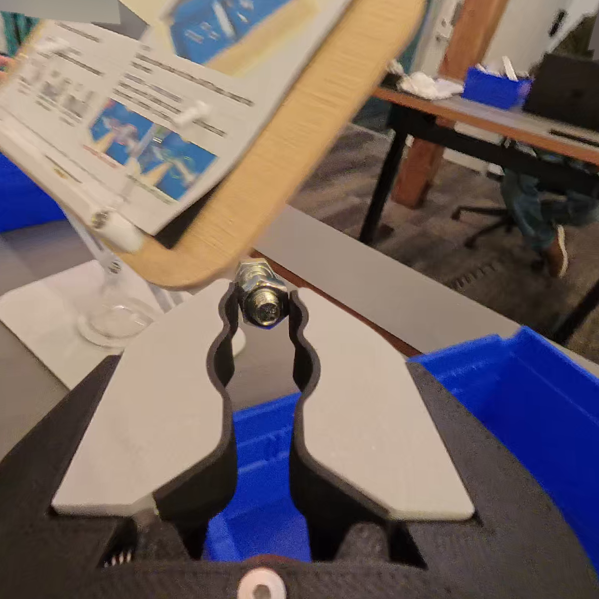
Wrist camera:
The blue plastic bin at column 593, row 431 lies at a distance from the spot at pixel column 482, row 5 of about 263.6 cm.
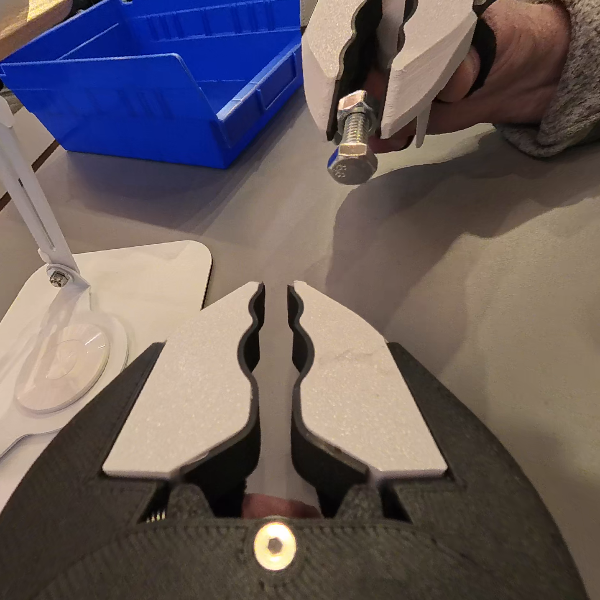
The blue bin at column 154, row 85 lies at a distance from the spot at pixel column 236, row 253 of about 15.8 cm.
